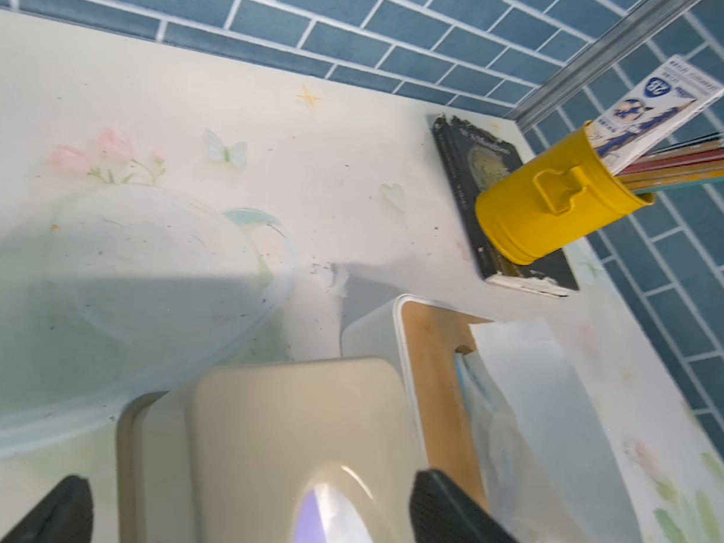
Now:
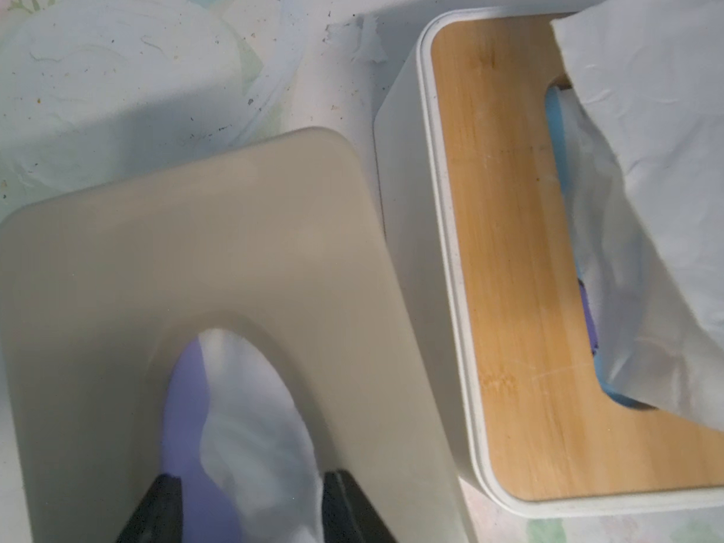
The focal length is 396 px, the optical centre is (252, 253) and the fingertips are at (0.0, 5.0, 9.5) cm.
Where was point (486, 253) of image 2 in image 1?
[438, 449]
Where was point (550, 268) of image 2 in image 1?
[467, 465]
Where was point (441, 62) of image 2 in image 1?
[406, 322]
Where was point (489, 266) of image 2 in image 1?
[440, 459]
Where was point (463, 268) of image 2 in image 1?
[428, 459]
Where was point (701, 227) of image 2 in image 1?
[550, 454]
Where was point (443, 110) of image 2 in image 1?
[409, 351]
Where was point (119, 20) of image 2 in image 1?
[176, 213]
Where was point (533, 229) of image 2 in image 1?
[457, 437]
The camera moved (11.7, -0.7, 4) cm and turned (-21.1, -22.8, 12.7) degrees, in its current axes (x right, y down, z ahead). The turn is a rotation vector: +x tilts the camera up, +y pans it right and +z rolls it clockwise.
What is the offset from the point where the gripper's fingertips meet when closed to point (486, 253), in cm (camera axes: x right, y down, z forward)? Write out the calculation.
In image 1: (438, 449)
Lens distortion: small
With the camera's turn undone = (438, 449) rotated by (21.1, 22.8, -12.7) degrees = (689, 251)
Parallax in x = 689 - 486 = 203 px
Pixels from centre = 689 - 252 = 437 px
Depth = (focal length × move right - pixels from centre × move ahead) / parallax = (396 × 11.7 - 437 × 4) / 203 = (4633.2 - 1748) / 203 = 2885.2 / 203 = 14.2 cm
Right of the camera = (x - centre x) × depth / focal length = (486 - 252) × 14.2 / 396 = 8.4 cm
Down from the camera = (y - centre y) × depth / focal length = (253 - 253) × 14.2 / 396 = 0.0 cm
From the fingertips = (right, down, depth) - fingertips = (8.4, 0.0, 14.2) - (0.0, 5.0, 9.5) = (8.4, -5.0, 4.7) cm
Would the fingertips close on that exact spot? no
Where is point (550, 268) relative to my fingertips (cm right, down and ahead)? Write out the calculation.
In image 1: (467, 465)
Lens distortion: small
With the camera's turn undone = (467, 465) rotated by (21.1, 22.8, -12.7) degrees = (737, 264)
Parallax in x = 737 - 550 = 187 px
Pixels from centre = 737 - 252 = 485 px
Depth = (focal length × move right - pixels from centre × move ahead) / parallax = (396 × 11.7 - 485 × 4) / 187 = (4633.2 - 1940) / 187 = 2693.2 / 187 = 14.4 cm
Right of the camera = (x - centre x) × depth / focal length = (550 - 252) × 14.4 / 396 = 10.8 cm
Down from the camera = (y - centre y) × depth / focal length = (268 - 253) × 14.4 / 396 = 0.5 cm
From the fingertips = (right, down, depth) - fingertips = (10.8, 0.5, 14.4) - (0.0, 5.0, 9.5) = (10.8, -4.5, 4.9) cm
Would the fingertips close on that exact spot? no
